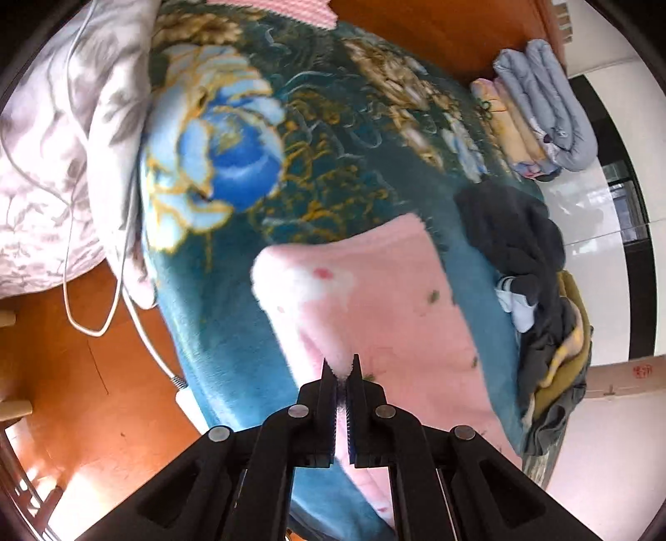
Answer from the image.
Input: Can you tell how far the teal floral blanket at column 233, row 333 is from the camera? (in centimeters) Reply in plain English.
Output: From where the picture was taken, the teal floral blanket at column 233, row 333 is about 14.9 cm away.
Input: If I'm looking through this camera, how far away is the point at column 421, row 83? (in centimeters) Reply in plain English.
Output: Looking through the camera, the point at column 421, row 83 is about 42.0 cm away.
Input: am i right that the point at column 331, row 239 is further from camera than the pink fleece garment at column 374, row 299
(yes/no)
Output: Yes.
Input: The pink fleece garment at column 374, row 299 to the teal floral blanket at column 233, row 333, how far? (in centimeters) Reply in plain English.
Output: The segment joining the pink fleece garment at column 374, row 299 and the teal floral blanket at column 233, row 333 has a length of 9.5 cm.
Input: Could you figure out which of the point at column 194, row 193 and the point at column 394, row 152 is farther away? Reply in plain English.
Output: Of the point at column 194, row 193 and the point at column 394, row 152, the one farther from the camera is the point at column 394, row 152.
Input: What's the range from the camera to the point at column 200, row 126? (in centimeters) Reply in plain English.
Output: The camera sees the point at column 200, row 126 at a depth of 14.5 cm.
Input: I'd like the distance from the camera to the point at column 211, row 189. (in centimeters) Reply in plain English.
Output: The point at column 211, row 189 sits 14.9 cm from the camera.
